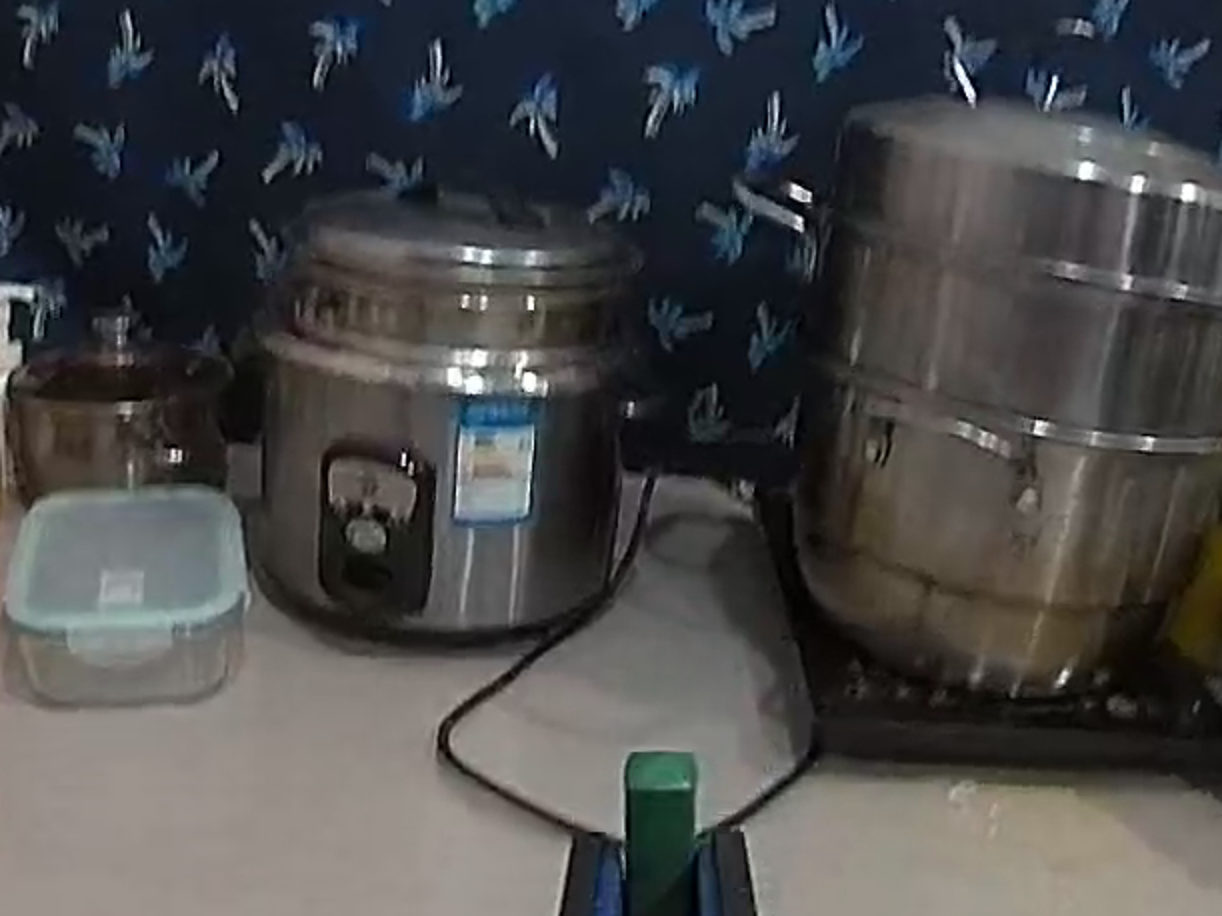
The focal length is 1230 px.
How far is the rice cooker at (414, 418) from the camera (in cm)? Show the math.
Actual size ≈ 22.6 cm
Opposite edges: (259, 411), (619, 429)
Size in the image = sqrt((619 - 259)^2 + (429 - 411)^2) = 360 px
Depth = focal length * actual size / size in the image = 1230 * 22.6 / 360 = 77.2 cm
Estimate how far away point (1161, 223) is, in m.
0.579
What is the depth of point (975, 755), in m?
0.702
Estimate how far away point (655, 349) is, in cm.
102.5
